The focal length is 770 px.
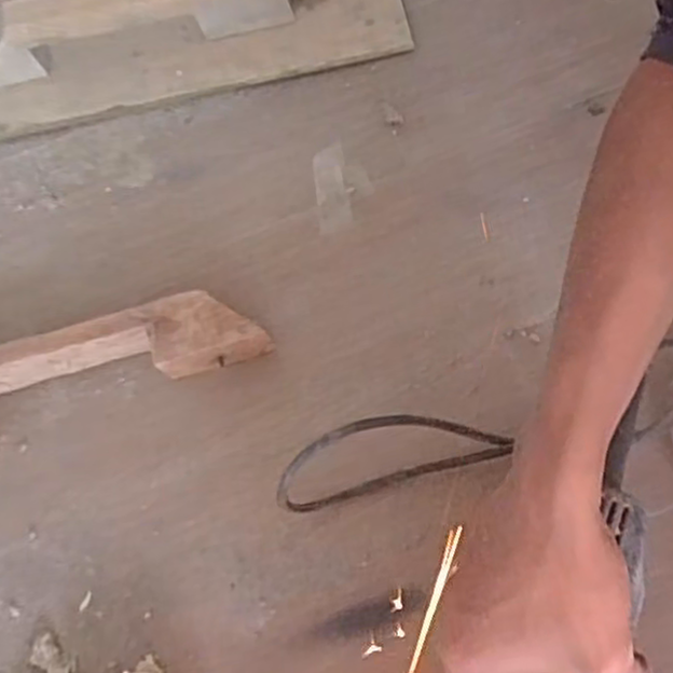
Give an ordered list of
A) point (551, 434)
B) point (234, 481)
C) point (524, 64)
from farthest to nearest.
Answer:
point (524, 64) > point (234, 481) > point (551, 434)

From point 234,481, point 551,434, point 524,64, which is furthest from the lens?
point 524,64

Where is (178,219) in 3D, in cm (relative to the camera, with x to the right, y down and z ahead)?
(-11.3, -8.9, 59.4)

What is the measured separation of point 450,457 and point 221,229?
0.797 feet

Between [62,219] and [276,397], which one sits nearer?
[276,397]

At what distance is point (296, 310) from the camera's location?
549 mm

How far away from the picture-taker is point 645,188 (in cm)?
30.8

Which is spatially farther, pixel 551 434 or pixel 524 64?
pixel 524 64

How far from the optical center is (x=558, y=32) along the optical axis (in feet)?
1.97

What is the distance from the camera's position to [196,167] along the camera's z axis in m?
0.61

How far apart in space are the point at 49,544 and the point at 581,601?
35.1 centimetres

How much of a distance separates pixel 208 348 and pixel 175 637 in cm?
17.3

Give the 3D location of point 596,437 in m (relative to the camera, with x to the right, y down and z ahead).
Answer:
(0.105, 0.040, 0.301)

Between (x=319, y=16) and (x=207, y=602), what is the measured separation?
450mm

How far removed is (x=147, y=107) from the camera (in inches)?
24.99

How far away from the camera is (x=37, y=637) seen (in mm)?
503

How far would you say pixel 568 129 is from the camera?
56.5 cm

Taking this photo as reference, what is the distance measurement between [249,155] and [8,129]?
0.648 feet

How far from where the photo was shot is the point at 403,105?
59.6 centimetres

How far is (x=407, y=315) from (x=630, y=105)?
243 mm

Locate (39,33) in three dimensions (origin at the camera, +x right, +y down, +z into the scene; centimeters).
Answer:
(-21.7, -22.9, 60.6)

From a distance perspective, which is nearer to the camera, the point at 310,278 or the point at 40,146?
the point at 310,278

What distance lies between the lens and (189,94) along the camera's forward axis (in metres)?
0.63
